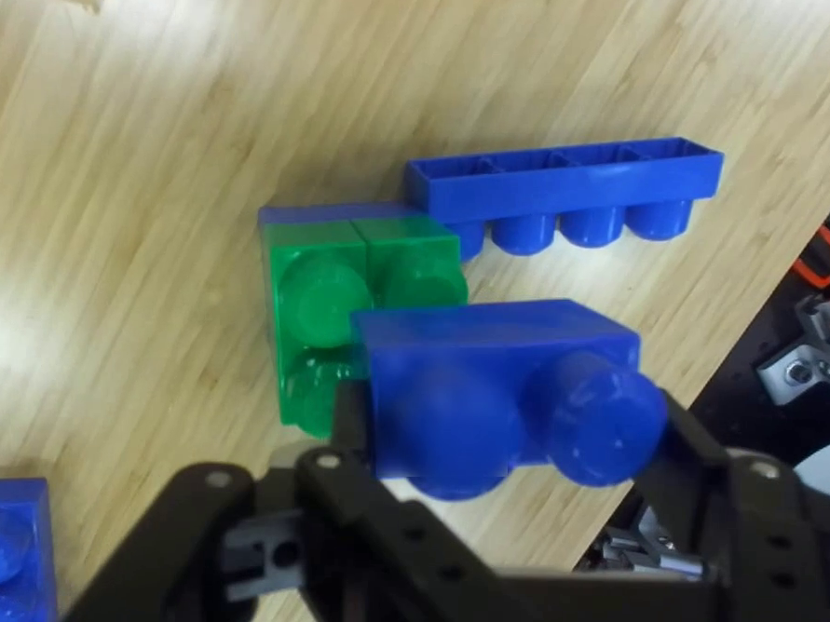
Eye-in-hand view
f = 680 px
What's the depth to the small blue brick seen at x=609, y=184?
0.273 m

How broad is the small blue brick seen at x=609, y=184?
0.039 m

